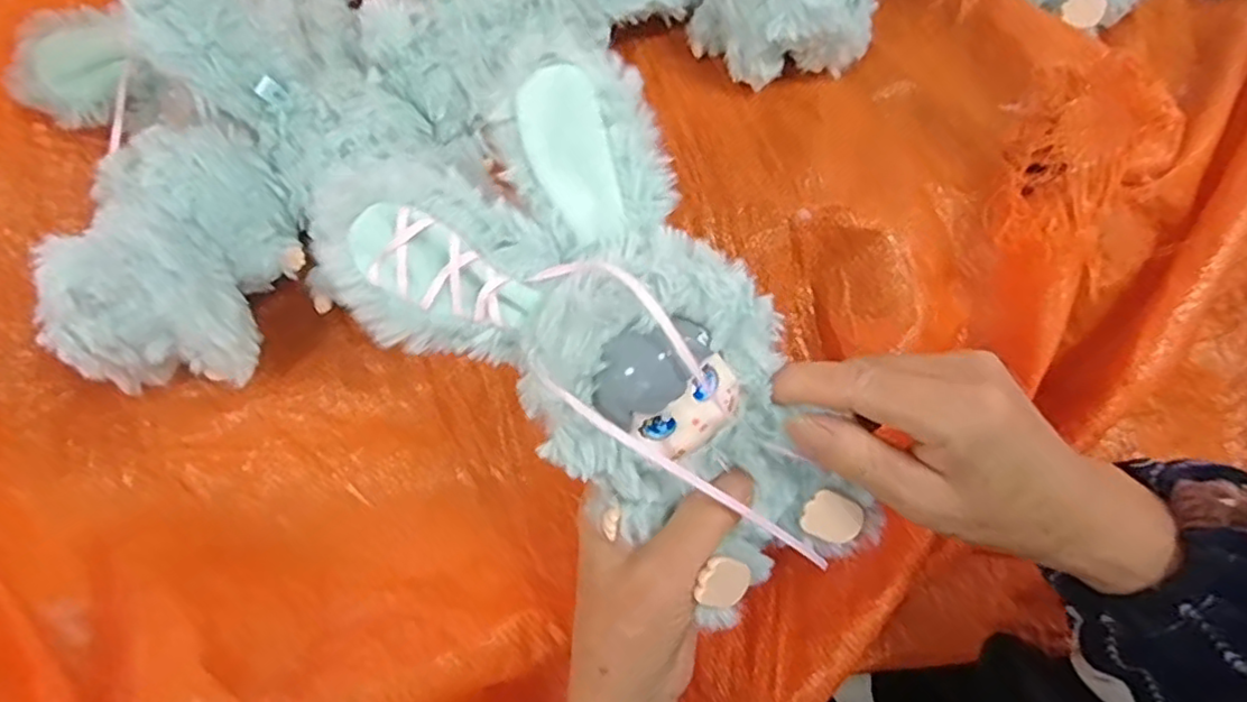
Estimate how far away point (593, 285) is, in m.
0.229
